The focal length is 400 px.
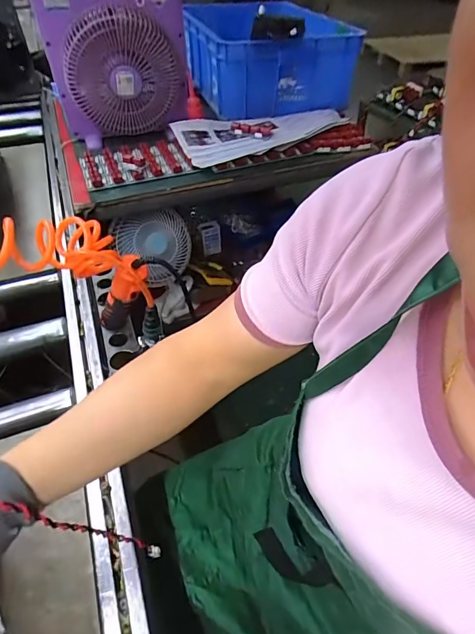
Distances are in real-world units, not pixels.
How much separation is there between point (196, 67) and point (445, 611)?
1.534m

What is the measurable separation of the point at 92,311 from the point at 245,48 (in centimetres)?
82.6

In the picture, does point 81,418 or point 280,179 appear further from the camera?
point 280,179

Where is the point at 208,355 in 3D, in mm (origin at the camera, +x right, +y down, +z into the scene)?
(-26, 34, 358)

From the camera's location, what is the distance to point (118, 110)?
0.964m

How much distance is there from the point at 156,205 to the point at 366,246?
741mm

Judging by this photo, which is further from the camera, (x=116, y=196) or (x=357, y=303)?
(x=116, y=196)

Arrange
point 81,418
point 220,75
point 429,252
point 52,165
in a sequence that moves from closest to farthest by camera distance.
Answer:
point 429,252 < point 81,418 < point 52,165 < point 220,75

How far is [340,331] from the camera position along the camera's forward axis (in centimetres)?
26.5

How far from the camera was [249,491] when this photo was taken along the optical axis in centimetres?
52.6

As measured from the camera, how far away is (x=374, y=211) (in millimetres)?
238

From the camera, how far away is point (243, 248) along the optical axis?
1297mm

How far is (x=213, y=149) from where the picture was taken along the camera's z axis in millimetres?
954

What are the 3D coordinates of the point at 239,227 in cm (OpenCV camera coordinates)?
(0.7, -29.6, 131.8)

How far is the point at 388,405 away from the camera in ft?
0.781

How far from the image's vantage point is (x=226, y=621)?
45.3 cm

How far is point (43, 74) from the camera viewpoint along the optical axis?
1.313 meters

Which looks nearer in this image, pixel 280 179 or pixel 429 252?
pixel 429 252

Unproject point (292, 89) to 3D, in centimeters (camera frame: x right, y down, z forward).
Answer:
(15.9, -65.0, 113.1)

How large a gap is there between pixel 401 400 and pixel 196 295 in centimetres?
98.0

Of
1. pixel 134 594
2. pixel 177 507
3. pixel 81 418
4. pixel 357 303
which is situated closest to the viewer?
pixel 357 303

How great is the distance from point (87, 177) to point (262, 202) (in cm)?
71.8

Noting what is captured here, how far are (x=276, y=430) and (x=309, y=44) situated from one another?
1050 mm
